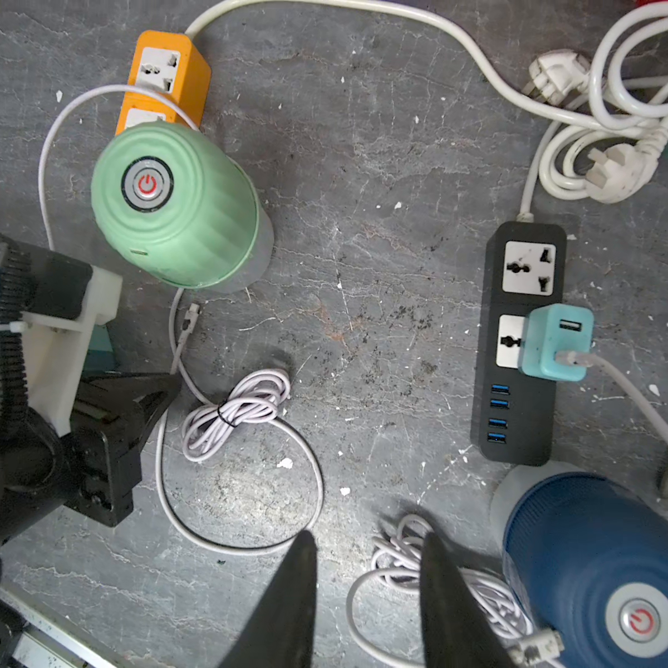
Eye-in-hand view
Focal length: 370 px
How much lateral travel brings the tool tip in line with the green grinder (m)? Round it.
Left: 0.10 meters
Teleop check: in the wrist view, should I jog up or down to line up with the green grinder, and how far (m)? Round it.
Up: 0.05 meters
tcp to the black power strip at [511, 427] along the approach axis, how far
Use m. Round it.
Approximately 0.14 meters
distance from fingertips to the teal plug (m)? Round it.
Approximately 0.17 meters
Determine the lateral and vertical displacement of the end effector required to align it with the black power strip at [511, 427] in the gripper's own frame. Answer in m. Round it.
Right: 0.09 meters, then down: 0.08 meters
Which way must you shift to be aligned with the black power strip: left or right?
Right
